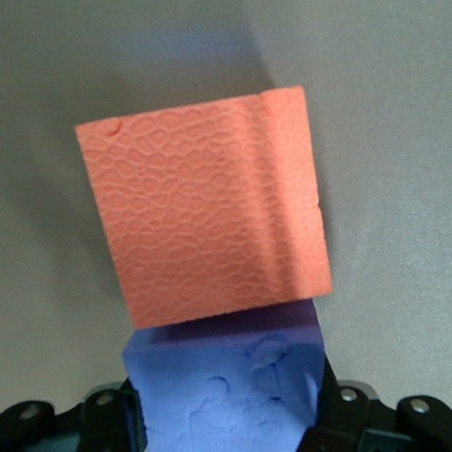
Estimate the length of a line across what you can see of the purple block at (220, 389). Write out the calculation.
Real size: about 5.6 cm
Edge pixels: (143, 404), (323, 371)
Size in pixels = sqrt((323 - 143)^2 + (404 - 371)^2) = 183 px
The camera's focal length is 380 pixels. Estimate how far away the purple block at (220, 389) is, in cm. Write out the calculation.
Depth = focal length * real size / size in pixels = 380 * 5.6 / 183 = 11.6 cm
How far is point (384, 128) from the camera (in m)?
0.15
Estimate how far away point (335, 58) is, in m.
0.15
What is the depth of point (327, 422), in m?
0.10
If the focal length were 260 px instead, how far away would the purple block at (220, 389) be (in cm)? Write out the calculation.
Depth = focal length * real size / size in pixels = 260 * 5.6 / 183 = 8.0 cm
